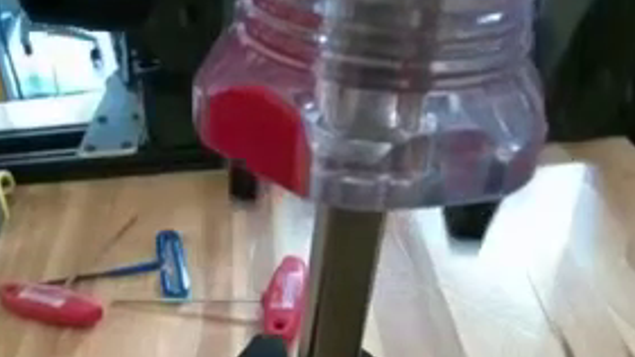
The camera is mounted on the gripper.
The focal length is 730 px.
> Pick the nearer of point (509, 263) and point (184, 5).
Looks like point (184, 5).
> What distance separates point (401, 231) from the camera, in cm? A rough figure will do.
It's roughly 53 cm from the lens.
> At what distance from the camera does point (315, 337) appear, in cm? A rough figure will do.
That's 8 cm.
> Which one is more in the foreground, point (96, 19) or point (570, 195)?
Point (96, 19), by the look of it.
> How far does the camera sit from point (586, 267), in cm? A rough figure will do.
Looks like 49 cm.
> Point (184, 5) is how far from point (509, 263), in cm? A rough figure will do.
About 38 cm apart.
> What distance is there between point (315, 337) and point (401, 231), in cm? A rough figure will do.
It comes to 45 cm.
